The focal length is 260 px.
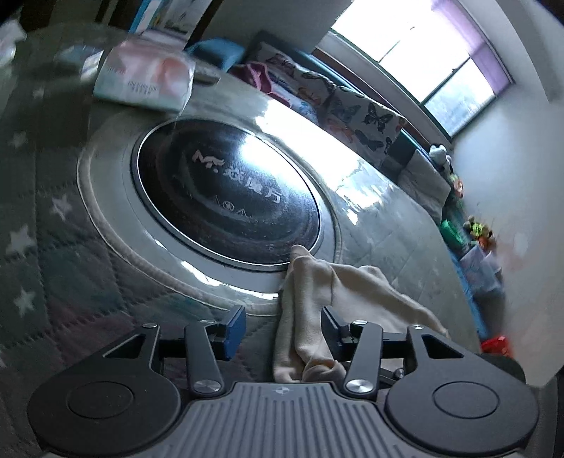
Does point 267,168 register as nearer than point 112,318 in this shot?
No

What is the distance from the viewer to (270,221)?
0.876 ft

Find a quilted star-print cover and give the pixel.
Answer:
(42, 267)

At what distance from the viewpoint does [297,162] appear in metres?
0.378

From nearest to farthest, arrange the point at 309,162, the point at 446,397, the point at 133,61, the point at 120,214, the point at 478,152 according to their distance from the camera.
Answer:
the point at 446,397 → the point at 120,214 → the point at 133,61 → the point at 309,162 → the point at 478,152

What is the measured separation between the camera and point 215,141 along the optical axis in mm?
293

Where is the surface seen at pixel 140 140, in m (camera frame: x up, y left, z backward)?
(0.109, 0.143, -0.220)

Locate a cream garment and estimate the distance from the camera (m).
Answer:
(310, 282), 0.216 m

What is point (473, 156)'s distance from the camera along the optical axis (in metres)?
2.244

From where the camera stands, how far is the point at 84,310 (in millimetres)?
118

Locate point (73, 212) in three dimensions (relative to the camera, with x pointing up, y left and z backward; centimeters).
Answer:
(2.5, 15.1, -14.2)

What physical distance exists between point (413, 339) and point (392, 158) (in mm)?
2214

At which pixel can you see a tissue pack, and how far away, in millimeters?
[144,77], 207 millimeters

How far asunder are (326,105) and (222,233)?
173.2 cm

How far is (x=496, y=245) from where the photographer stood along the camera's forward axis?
178.2 centimetres

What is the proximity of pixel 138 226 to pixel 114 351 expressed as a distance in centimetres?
12.3

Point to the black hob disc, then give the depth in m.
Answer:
[225, 197], 0.249 m

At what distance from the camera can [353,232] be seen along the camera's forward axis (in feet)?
1.148

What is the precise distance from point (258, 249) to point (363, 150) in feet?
5.961

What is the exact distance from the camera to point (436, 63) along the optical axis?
1.912 metres

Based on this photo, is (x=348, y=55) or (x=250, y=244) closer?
(x=250, y=244)
